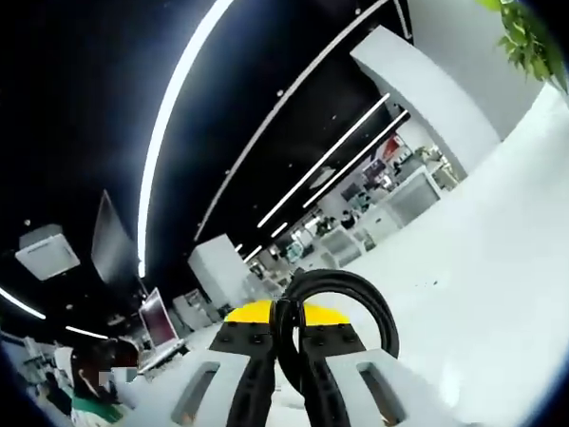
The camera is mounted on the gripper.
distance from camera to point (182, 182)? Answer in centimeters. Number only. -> 272.6
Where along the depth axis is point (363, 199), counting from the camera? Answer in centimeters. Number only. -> 443.6
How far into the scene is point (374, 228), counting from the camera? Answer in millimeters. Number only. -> 2189
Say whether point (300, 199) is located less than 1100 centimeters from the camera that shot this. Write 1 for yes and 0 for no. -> 1
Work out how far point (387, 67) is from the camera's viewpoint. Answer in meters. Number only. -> 1.778
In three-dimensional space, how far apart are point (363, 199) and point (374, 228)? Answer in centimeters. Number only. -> 243.4
